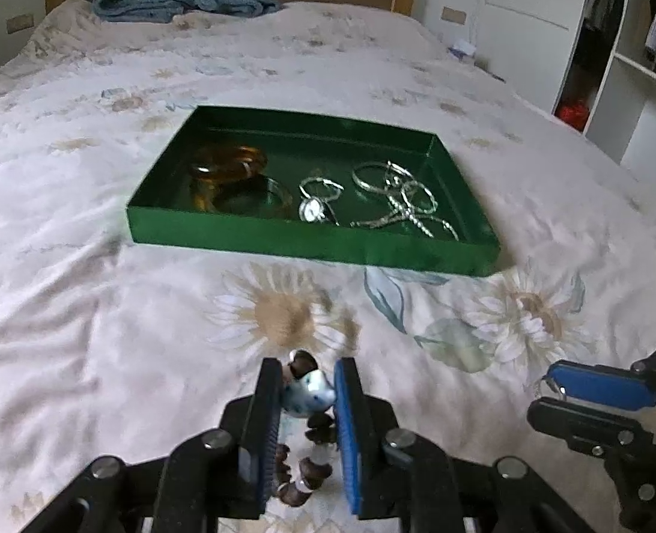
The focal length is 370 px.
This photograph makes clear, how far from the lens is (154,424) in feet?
0.555

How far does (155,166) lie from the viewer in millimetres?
290

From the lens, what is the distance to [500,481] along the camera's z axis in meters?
0.062

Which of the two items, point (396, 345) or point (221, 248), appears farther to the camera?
point (221, 248)

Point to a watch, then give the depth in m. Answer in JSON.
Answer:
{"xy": [313, 209], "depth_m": 0.304}

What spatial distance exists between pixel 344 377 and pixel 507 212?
13.60 inches

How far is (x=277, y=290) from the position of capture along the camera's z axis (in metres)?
0.251

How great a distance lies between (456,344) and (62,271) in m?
0.293

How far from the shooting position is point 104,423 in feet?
0.533

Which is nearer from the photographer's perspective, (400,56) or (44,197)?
(44,197)

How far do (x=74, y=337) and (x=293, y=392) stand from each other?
17.2 cm

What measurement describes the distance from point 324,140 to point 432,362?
0.996ft

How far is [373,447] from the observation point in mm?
78

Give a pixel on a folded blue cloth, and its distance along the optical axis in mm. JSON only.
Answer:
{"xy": [182, 2], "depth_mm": 1069}

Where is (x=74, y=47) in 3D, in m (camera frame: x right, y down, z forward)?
(-0.878, -0.779, 0.893)

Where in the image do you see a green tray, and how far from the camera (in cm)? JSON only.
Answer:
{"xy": [309, 242], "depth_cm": 27.1}

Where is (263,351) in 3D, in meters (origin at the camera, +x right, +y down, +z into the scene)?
(-0.038, 0.051, 0.215)

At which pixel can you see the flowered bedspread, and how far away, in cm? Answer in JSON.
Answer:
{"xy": [14, 257], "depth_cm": 22.6}

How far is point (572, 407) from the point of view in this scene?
0.121 m

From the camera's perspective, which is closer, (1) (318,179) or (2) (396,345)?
(2) (396,345)

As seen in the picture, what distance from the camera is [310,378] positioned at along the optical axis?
0.374ft
